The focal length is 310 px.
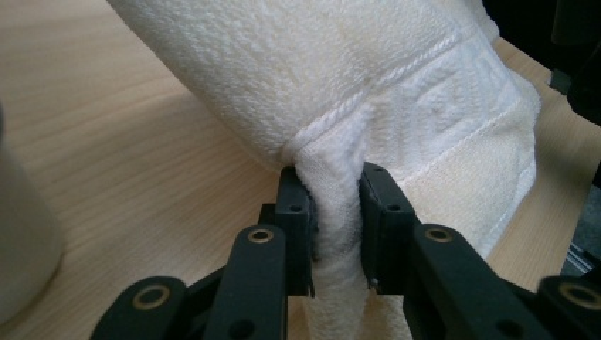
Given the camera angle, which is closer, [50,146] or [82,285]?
[82,285]

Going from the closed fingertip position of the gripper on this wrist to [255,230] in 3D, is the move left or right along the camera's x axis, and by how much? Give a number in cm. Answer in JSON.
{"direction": "left", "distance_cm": 2.0}

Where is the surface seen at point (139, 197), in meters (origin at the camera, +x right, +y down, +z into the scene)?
(-0.080, 0.014, 0.153)

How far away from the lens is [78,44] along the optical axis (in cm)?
19.9

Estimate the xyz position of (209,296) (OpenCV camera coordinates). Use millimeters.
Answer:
(-20, 28, 67)

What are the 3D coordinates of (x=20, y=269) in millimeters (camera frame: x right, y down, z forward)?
(-94, 33, 102)

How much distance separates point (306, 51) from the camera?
89 mm

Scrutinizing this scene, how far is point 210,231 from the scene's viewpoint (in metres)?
0.152

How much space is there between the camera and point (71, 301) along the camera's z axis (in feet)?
0.400

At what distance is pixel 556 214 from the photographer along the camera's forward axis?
8.85 inches

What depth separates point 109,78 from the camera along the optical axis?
0.190 metres

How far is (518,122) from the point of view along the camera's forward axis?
16.6 cm

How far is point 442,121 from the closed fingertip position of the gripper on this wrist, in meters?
0.061

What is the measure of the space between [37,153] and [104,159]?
0.030 metres

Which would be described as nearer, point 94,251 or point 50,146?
point 94,251

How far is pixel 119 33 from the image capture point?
0.214 m

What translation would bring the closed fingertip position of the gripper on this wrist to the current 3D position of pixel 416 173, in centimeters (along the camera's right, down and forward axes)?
(3.6, -0.6, 0.7)

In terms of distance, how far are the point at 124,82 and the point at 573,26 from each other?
27.0cm

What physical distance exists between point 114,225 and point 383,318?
124 mm

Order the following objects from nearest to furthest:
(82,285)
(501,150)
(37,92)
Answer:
(82,285)
(501,150)
(37,92)

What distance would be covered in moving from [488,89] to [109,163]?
0.197 metres

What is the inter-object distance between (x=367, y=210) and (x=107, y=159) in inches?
5.61

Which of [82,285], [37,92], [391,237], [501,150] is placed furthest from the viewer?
[37,92]

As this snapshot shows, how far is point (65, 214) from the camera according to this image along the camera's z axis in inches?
5.51

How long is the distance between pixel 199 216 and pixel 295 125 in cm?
9.1

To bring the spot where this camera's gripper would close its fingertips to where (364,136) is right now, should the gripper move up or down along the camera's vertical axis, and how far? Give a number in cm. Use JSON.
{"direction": "up", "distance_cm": 1.9}

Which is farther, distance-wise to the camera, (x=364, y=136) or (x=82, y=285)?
(x=82, y=285)
